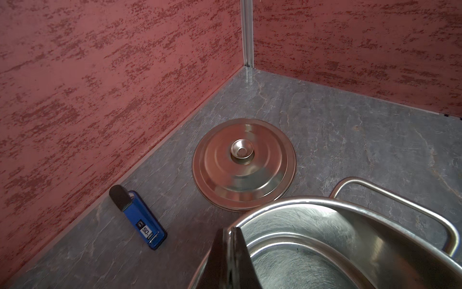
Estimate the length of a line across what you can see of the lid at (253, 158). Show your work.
Physical size ~ 26.2 cm
Opposite edges: (195, 182), (291, 144)
Apparent size = sqrt((291 - 195)**2 + (182 - 144)**2) = 103 px
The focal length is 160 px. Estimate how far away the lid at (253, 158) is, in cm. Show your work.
Depth = focal length * physical size / apparent size = 160 * 26.2 / 103 = 40.7 cm
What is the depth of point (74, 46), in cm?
29.4
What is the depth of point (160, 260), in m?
0.31
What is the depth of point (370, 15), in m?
0.44
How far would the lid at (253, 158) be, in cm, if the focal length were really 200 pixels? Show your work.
Depth = focal length * physical size / apparent size = 200 * 26.2 / 103 = 50.9 cm
